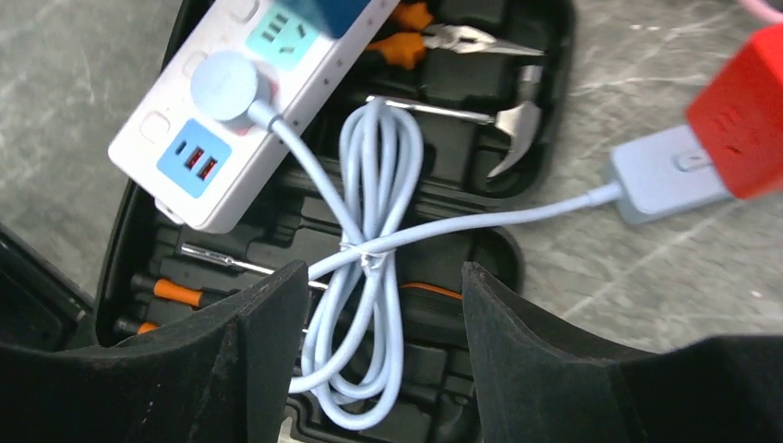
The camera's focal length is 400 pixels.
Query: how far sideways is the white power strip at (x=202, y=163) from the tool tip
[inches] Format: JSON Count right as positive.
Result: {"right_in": -3.9}
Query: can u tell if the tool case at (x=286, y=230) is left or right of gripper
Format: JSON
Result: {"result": "left"}
